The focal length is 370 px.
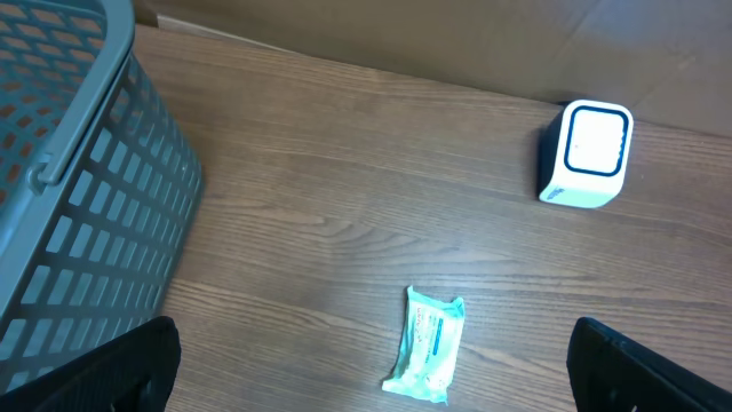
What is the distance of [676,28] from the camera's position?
418 mm

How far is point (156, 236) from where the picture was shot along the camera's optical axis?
398 millimetres

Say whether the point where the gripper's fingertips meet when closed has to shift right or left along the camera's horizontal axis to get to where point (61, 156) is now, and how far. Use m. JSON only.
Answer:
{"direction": "left", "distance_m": 0.191}

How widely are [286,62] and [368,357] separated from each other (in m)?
0.458

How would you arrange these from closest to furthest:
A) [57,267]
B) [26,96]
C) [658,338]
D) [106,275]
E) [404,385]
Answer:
[57,267]
[106,275]
[404,385]
[658,338]
[26,96]

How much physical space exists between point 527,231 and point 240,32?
0.550 m

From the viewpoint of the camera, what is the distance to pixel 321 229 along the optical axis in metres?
0.510

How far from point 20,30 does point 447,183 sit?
0.552 m

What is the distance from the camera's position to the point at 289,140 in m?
0.550

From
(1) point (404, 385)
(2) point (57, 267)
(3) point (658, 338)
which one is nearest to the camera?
(2) point (57, 267)

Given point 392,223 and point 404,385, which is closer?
point 404,385

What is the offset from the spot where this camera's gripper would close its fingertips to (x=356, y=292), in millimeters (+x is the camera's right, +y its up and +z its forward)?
(-15, -77, 390)

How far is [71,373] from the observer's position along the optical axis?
0.214 ft

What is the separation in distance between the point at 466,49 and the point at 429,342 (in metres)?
0.400

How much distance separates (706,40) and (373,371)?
1.799 ft

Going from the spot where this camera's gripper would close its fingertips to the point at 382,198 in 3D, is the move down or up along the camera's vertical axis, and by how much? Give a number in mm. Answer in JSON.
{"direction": "up", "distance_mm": 47}

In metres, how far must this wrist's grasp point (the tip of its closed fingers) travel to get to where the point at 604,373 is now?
0.053

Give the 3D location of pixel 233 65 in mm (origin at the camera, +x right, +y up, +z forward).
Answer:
(-214, 226, 589)

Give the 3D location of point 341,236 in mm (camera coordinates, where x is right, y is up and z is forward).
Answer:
(-37, -39, 508)

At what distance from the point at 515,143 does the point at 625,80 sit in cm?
16.2

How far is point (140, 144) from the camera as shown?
1.108 ft

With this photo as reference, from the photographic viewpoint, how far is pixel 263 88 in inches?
22.73

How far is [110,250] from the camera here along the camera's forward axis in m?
0.325

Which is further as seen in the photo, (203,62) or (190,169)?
(203,62)

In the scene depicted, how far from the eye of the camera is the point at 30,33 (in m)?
0.445

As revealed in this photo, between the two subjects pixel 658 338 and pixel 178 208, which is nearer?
pixel 178 208

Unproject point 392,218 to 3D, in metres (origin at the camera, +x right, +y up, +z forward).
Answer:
(0.034, -0.014, 0.516)
